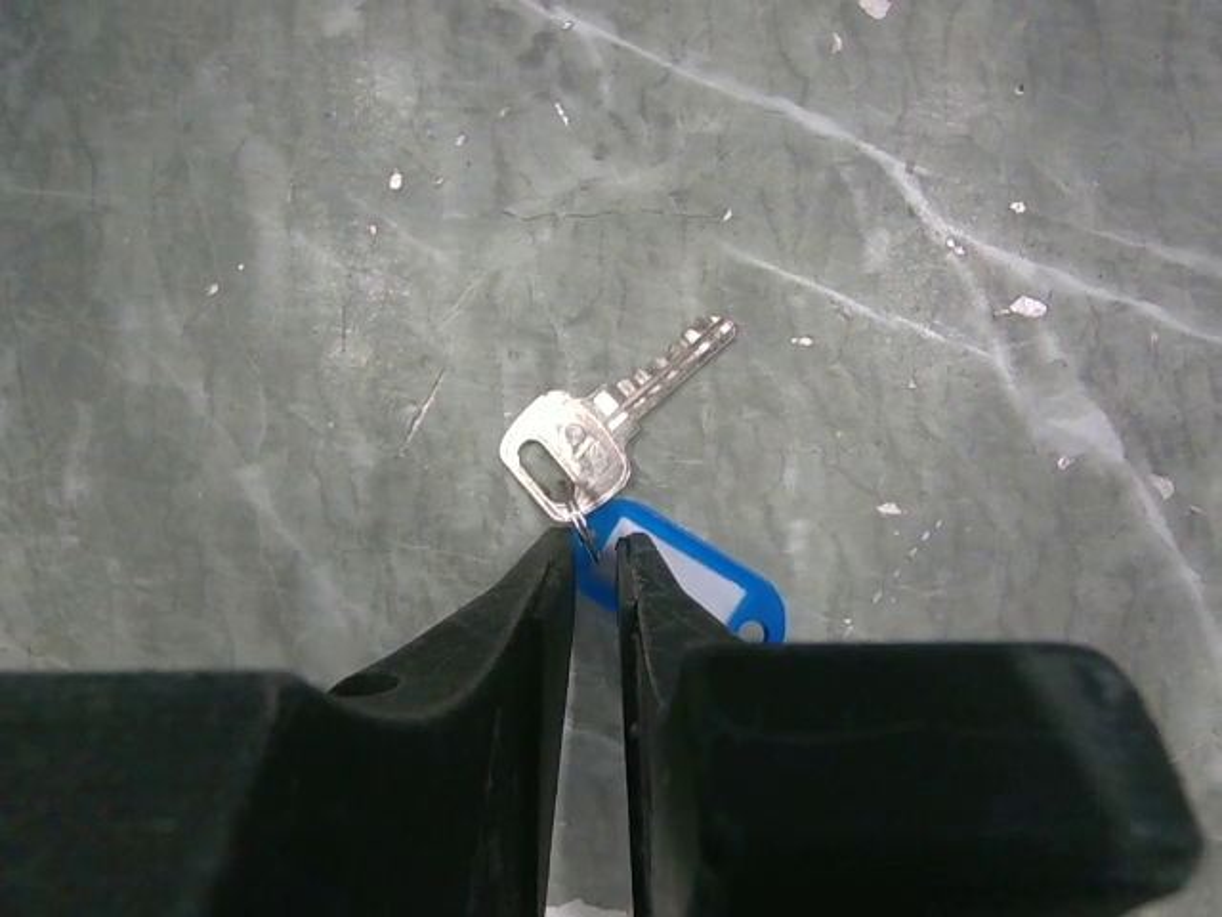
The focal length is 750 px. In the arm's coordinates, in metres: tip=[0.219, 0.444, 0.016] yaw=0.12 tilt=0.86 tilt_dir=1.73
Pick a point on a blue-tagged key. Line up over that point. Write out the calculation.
Blue-tagged key: pixel (608, 425)
Where the gripper would land: (610, 535)
Gap right in the image ≈ 0.000 m
Gap up in the image ≈ 0.023 m
Image right, in the arm's axes = (cos(yaw), sin(yaw)) = (cos(0.12), sin(0.12)) = (0.993, 0.120)
Image up, in the arm's axes = (-sin(yaw), cos(yaw)) = (-0.120, 0.993)
Move = gap right · image right + gap up · image up = 0.000 · (0.993, 0.120) + 0.023 · (-0.120, 0.993) = (-0.003, 0.023) m
Target = tip + move = (0.219, 0.444) + (-0.003, 0.023) = (0.216, 0.467) m
Distance to move = √((-0.003)² + 0.023²) = 0.023 m
Lined up to begin with (within 0.02 m)? 0.023 ≥ 0.02, so no
